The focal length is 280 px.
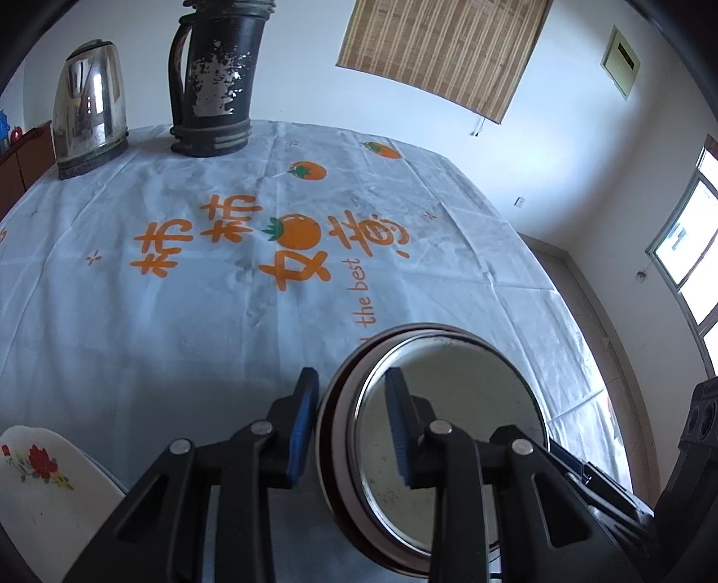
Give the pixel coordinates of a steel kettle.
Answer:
[90,108]

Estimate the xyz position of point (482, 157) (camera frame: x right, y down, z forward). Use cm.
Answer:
(97.2, -110.8, 164.3)

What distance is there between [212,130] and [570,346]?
56.7cm

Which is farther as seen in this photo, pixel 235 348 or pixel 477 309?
pixel 477 309

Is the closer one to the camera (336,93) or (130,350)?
(130,350)

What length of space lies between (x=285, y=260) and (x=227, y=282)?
0.05 meters

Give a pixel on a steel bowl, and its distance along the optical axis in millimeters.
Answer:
[464,381], 130 millimeters

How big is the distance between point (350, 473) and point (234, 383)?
0.10 metres

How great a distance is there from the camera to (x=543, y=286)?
1.085ft

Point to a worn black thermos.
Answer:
(216,85)

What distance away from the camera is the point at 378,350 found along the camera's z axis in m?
0.12

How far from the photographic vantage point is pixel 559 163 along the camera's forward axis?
1634 mm

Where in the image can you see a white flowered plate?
[41,485]

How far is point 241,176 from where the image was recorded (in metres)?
0.30

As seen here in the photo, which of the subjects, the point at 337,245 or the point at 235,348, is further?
the point at 337,245

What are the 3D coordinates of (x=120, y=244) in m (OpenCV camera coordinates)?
(-0.219, -0.059, 0.188)

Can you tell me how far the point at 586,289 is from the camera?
2260mm

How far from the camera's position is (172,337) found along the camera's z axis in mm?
157

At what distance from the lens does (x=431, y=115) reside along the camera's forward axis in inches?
54.95

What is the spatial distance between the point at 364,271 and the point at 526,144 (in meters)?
2.24

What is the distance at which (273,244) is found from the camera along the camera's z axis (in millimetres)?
236
